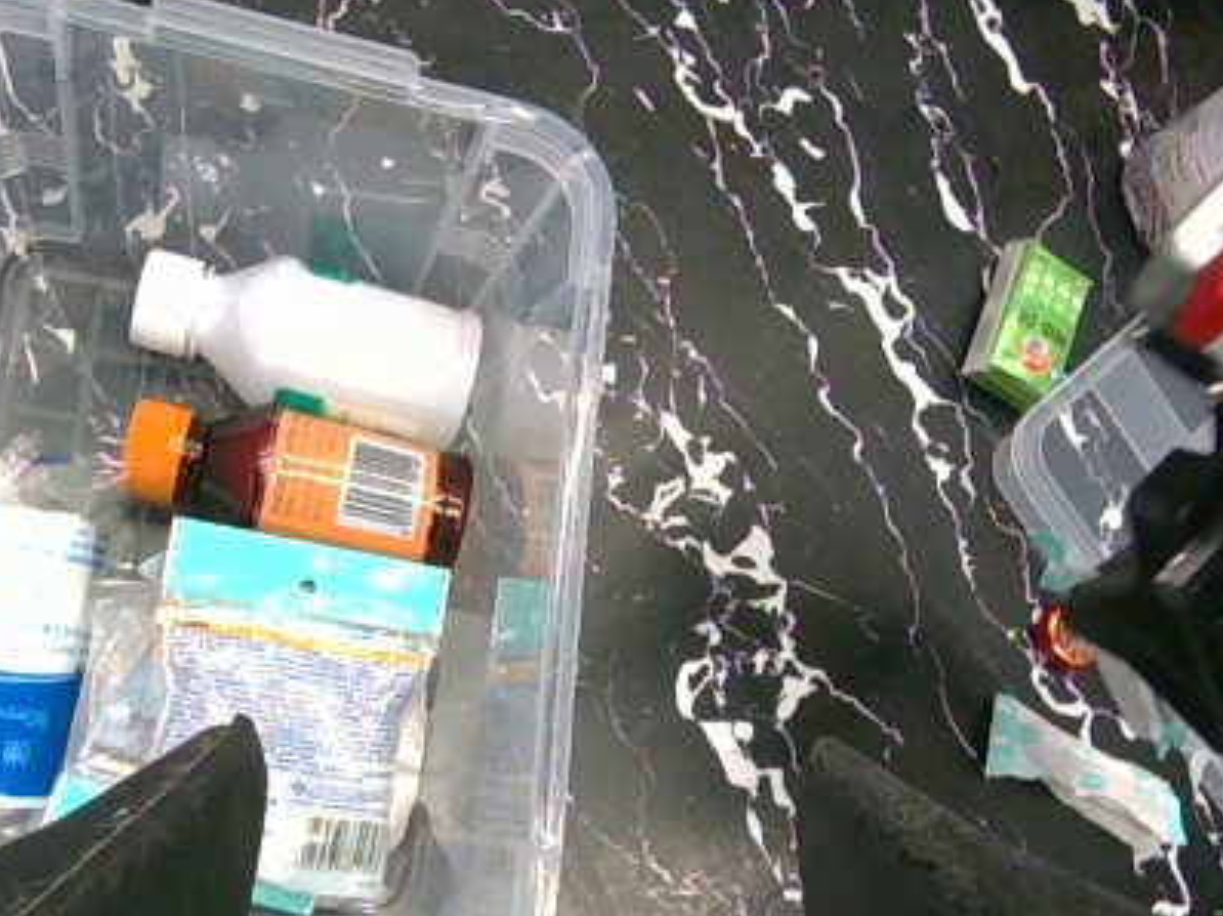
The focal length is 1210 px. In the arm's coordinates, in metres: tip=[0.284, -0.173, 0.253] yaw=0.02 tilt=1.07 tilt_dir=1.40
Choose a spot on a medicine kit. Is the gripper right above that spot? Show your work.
Medicine kit: pixel (207, 376)
Going straight down, the gripper lands at: (304, 785)
Error right in the picture: about -0.029 m
Error up in the picture: about 0.128 m
Picture right, in the arm's axes = (cos(yaw), sin(yaw)) = (cos(0.02), sin(0.02)) = (1.000, 0.020)
Picture up, in the arm's axes = (-sin(yaw), cos(yaw)) = (-0.020, 1.000)
Move = error right * picture right + error up * picture up = -0.029 * (1.000, 0.020) + 0.128 * (-0.020, 1.000) = (-0.032, 0.127) m
Goal = tip + move = (0.284, -0.173) + (-0.032, 0.127) = (0.252, -0.046) m
Length of the move = sqrt((-0.032)^2 + 0.127^2) = 0.131 m
Lined up (within 0.02 m)? 0.131 >= 0.02, so no
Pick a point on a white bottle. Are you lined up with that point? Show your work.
White bottle: pixel (284, 324)
Going straight down, the gripper lands at: (304, 785)
Error right in the picture: about -0.010 m
Error up in the picture: about 0.131 m
Picture right, in the arm's axes = (cos(yaw), sin(yaw)) = (cos(0.02), sin(0.02)) = (1.000, 0.020)
Picture up, in the arm's axes = (-sin(yaw), cos(yaw)) = (-0.020, 1.000)
Move = error right * picture right + error up * picture up = -0.010 * (1.000, 0.020) + 0.131 * (-0.020, 1.000) = (-0.013, 0.131) m
Goal = tip + move = (0.284, -0.173) + (-0.013, 0.131) = (0.271, -0.042) m
Length of the move = sqrt((-0.013)^2 + 0.131^2) = 0.132 m
Lined up (within 0.02 m)? 0.132 >= 0.02, so no
